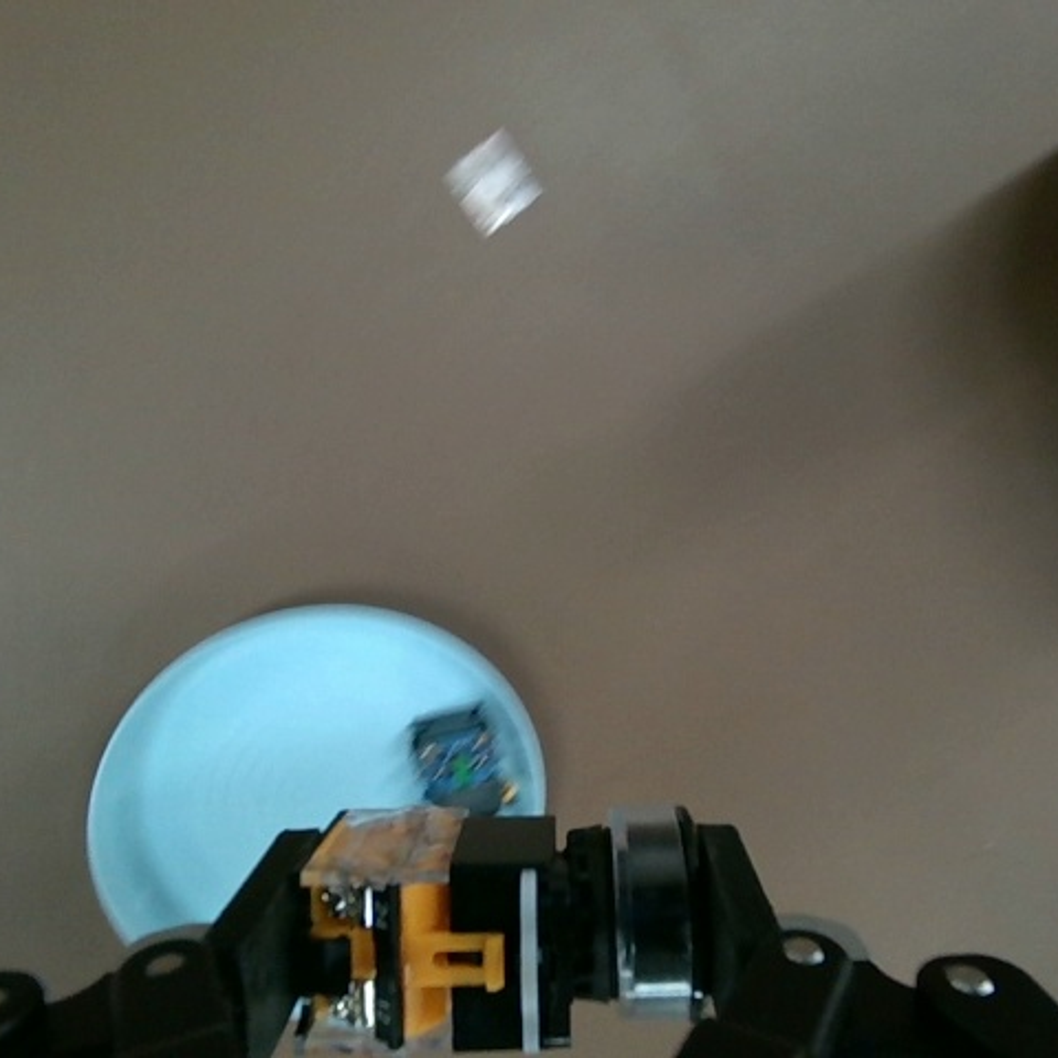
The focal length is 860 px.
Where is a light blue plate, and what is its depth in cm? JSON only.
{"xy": [272, 728], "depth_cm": 36.3}
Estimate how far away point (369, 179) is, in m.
0.339
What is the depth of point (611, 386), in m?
0.378
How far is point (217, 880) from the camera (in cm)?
36.8
